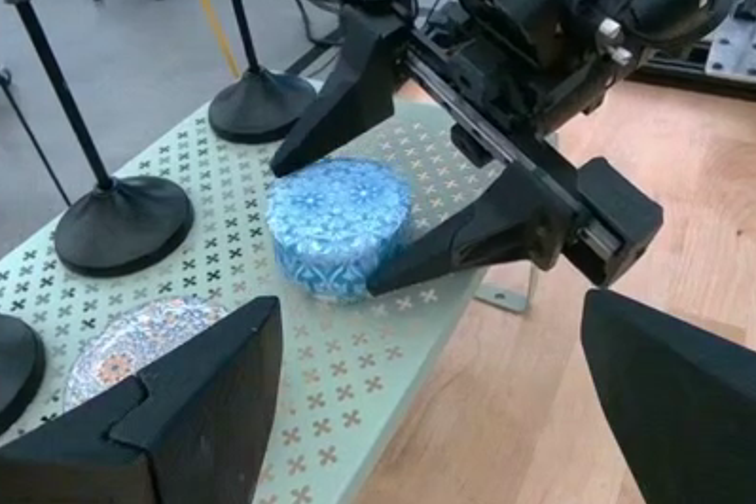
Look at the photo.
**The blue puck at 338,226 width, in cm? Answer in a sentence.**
The blue puck at 338,226 measures 5.7 centimeters across.

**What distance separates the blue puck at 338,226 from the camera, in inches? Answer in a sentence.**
From where the picture was taken, the blue puck at 338,226 is about 9.6 inches away.

